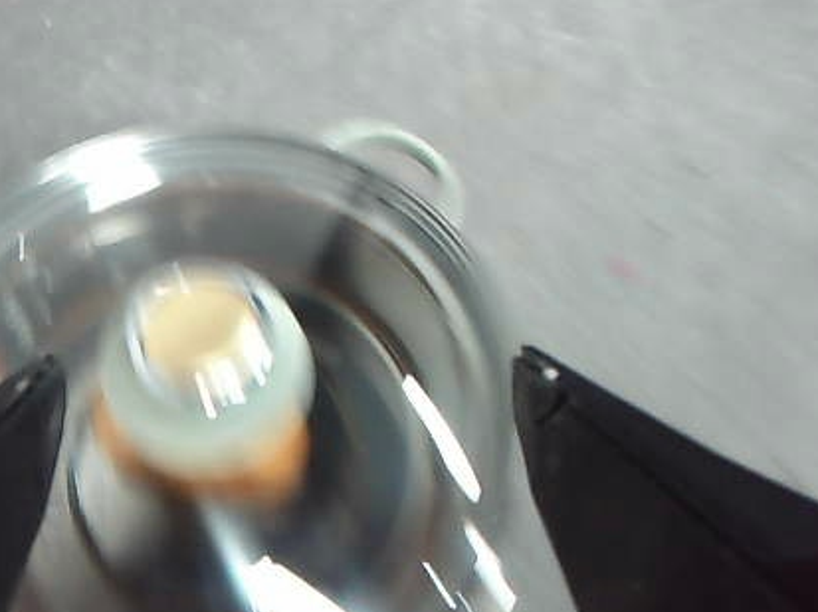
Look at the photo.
**Question:** If a person described the lid near x=38, y=256 as being to the left of the potato near x=236, y=460 here, did they get it right?
**Answer:** Yes.

**Question:** Hauling the potato near x=236, y=460 over to the lid near x=38, y=256, which side of the potato near x=236, y=460 is the leading side, right or left?
**Answer:** Left.

